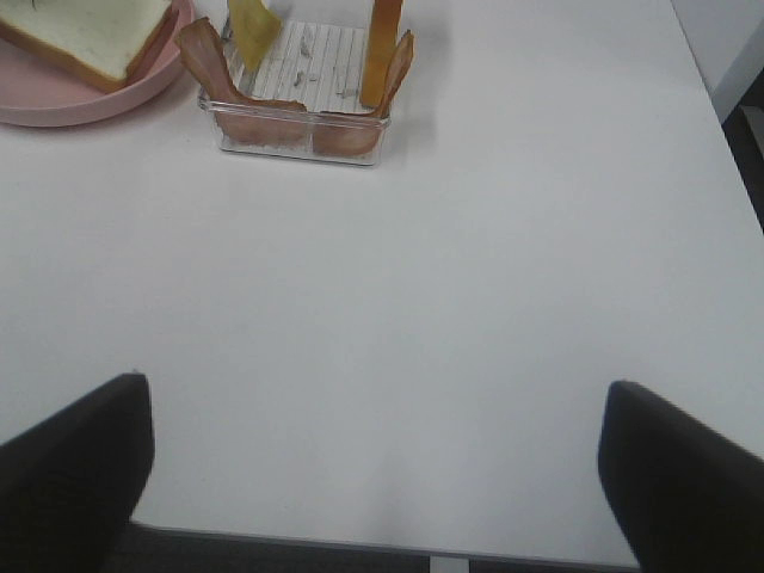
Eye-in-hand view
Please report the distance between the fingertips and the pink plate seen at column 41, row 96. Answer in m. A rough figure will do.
About 0.45 m.

